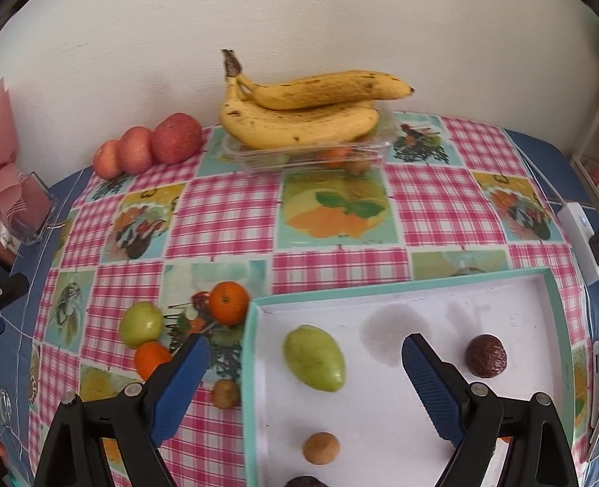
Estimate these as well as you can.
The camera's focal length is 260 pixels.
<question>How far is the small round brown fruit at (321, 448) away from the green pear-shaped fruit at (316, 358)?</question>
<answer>68 millimeters.</answer>
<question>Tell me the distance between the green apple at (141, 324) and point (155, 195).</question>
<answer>195 millimeters.</answer>
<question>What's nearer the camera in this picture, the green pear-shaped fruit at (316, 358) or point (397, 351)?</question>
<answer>The green pear-shaped fruit at (316, 358).</answer>
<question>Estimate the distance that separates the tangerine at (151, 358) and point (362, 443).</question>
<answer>184 millimeters.</answer>
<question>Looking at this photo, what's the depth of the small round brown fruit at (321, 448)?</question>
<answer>135 millimeters.</answer>
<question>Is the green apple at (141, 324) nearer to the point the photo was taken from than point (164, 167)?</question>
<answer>Yes.</answer>
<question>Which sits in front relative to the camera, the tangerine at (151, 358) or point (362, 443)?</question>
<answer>Point (362, 443).</answer>
